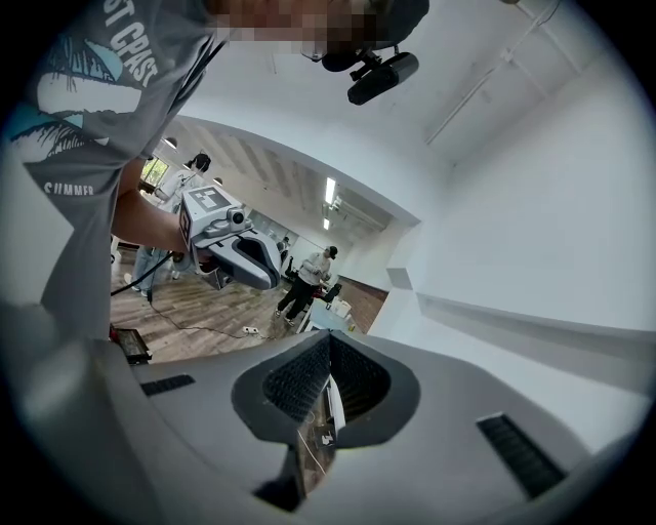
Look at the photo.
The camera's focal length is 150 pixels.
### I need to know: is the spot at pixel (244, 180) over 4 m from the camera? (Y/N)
Y

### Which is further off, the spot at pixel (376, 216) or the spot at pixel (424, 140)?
the spot at pixel (376, 216)

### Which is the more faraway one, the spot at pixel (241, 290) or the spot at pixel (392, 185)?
the spot at pixel (241, 290)

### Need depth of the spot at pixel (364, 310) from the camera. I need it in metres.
roughly 2.32 m

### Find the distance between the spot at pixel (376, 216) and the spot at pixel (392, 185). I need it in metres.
roughly 1.98 m

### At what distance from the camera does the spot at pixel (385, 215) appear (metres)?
roughly 3.16 m

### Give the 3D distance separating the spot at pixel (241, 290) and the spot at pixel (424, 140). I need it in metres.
roughly 3.85 m

